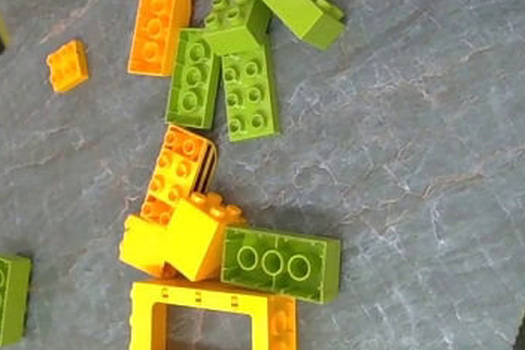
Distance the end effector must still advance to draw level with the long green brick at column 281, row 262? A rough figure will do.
Still 17 cm.
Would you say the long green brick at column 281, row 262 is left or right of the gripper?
Right, I think.
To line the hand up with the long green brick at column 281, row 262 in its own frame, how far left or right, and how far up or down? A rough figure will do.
Move the gripper 3 cm to the right and 14 cm down.
